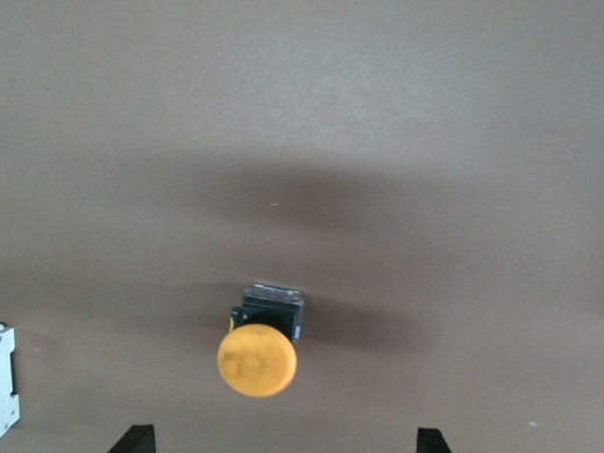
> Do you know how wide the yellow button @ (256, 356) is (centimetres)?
3.8
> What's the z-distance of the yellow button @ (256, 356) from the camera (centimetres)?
21.6
